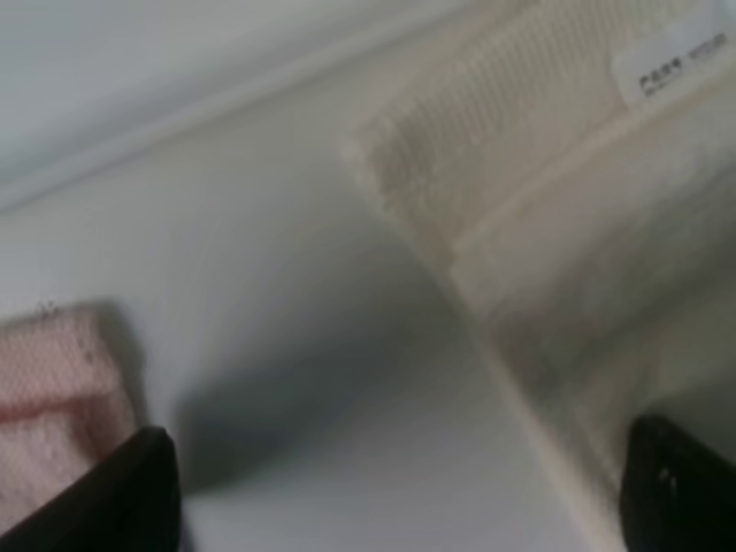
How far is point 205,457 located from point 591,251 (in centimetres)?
7.5

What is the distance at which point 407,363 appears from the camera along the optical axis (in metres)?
0.123

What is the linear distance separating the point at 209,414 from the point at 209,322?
0.017 meters

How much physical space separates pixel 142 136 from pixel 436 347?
6.0 cm

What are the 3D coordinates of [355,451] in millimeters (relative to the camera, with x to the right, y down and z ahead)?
(-2, 32, 126)

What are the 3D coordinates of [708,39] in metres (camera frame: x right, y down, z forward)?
(0.056, -0.038, 0.116)

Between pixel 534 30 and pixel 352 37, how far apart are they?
29 millimetres

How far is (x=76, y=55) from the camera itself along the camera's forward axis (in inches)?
4.40

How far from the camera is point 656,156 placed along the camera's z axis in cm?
11.5

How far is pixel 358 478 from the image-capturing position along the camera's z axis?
0.417ft

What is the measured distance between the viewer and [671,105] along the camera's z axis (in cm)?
11.7

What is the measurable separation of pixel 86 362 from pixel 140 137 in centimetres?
3.8

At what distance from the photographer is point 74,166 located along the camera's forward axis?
11.2 cm

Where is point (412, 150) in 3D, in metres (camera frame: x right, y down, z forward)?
(0.007, -0.020, 0.113)

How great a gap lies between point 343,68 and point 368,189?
2.0 cm

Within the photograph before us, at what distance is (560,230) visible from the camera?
0.382ft

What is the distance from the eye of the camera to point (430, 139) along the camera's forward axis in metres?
0.114

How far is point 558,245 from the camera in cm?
11.7
